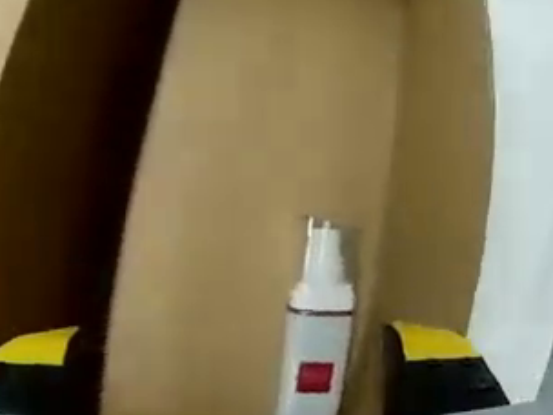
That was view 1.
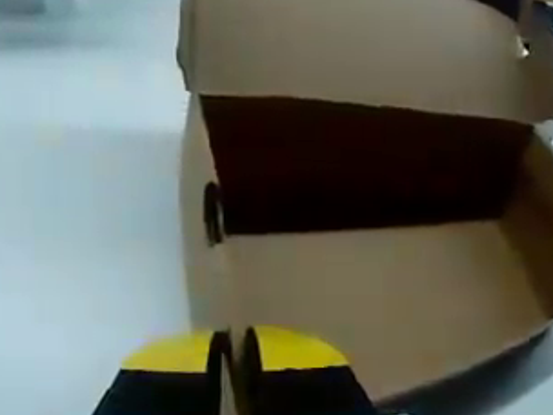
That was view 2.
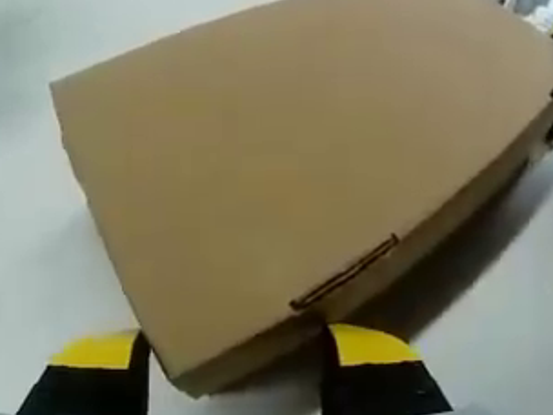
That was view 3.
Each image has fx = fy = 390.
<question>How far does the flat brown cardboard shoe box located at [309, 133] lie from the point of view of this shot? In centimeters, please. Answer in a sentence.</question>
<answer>The z-distance from the camera to the flat brown cardboard shoe box located at [309, 133] is 14.4 centimeters.</answer>
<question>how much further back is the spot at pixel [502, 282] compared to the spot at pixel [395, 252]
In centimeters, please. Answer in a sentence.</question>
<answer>The spot at pixel [502, 282] is farther from the camera than the spot at pixel [395, 252] by 8.3 centimeters.</answer>
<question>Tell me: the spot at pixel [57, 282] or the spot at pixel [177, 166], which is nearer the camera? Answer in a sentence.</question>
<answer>Depth-wise, of the spot at pixel [57, 282] and the spot at pixel [177, 166], the nearer is the spot at pixel [177, 166].</answer>
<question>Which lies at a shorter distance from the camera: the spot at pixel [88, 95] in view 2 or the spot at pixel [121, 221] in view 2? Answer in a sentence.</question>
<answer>Out of the spot at pixel [88, 95] in view 2 and the spot at pixel [121, 221] in view 2, closest to the camera is the spot at pixel [121, 221] in view 2.</answer>
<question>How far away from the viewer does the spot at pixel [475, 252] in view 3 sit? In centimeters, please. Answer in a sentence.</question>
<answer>The z-distance from the camera to the spot at pixel [475, 252] in view 3 is 22.0 centimeters.</answer>
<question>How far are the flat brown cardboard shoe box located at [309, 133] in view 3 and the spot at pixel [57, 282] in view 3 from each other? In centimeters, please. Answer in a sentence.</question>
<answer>Between the flat brown cardboard shoe box located at [309, 133] in view 3 and the spot at pixel [57, 282] in view 3, the distance is 17.0 centimeters.</answer>
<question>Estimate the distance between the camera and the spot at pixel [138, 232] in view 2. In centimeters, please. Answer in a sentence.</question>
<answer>The distance between the lens and the spot at pixel [138, 232] in view 2 is 23.0 centimeters.</answer>
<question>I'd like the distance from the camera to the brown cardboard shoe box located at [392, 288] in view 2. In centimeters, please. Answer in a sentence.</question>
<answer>The distance between the lens and the brown cardboard shoe box located at [392, 288] in view 2 is 23.9 centimeters.</answer>
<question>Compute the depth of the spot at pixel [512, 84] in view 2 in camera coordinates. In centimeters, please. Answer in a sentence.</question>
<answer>The range from the camera to the spot at pixel [512, 84] in view 2 is 26.8 centimeters.</answer>
